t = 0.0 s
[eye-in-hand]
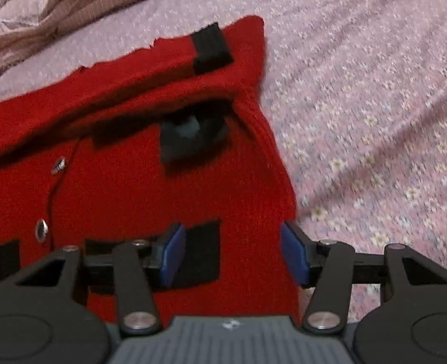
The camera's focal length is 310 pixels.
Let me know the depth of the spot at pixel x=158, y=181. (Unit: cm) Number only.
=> 24.6
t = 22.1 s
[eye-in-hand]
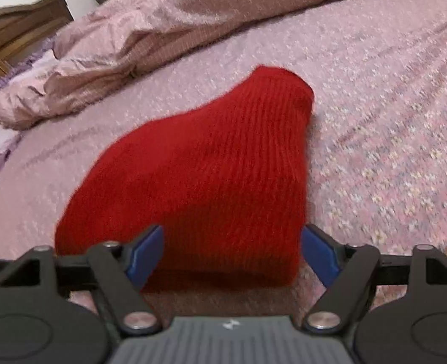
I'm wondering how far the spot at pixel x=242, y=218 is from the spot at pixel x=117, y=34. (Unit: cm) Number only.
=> 78.7
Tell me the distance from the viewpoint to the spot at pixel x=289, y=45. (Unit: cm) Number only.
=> 54.7
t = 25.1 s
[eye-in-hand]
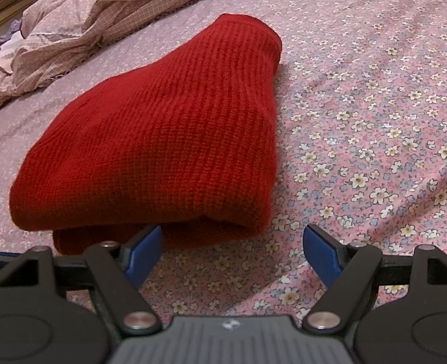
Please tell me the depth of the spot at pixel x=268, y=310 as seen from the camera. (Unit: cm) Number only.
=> 17.0
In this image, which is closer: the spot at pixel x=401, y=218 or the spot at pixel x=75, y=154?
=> spot at pixel x=401, y=218
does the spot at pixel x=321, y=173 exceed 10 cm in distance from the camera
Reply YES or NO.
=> YES
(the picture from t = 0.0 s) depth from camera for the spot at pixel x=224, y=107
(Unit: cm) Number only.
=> 26.6
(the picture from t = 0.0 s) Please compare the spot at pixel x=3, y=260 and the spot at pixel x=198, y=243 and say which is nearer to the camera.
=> spot at pixel x=198, y=243
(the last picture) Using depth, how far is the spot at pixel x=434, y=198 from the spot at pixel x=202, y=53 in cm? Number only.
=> 19.7
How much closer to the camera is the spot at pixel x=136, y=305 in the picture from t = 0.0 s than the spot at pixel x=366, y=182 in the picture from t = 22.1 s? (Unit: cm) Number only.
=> 19.0
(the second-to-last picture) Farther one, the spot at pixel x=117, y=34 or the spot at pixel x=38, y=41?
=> spot at pixel x=38, y=41
